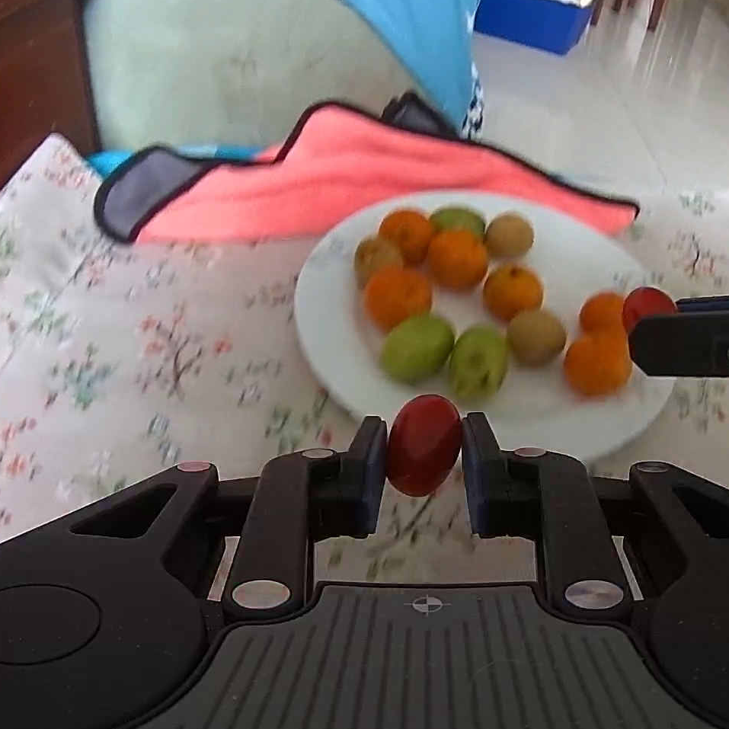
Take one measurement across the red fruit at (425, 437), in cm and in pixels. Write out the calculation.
Real size ≈ 2.5 cm
Edges: (409, 495), (438, 395)
Size in pixels = √((438 - 409)² + (495 - 395)²) = 104 px
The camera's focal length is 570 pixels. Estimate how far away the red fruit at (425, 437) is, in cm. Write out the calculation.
Distance from the camera = focal length · real size / size in pixels = 570 · 2.5 / 104 = 13.7 cm
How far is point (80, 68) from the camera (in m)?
0.371
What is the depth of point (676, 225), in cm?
41.3
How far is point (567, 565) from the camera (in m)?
0.068
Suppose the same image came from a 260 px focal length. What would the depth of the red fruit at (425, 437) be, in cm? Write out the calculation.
Distance from the camera = focal length · real size / size in pixels = 260 · 2.5 / 104 = 6.2 cm
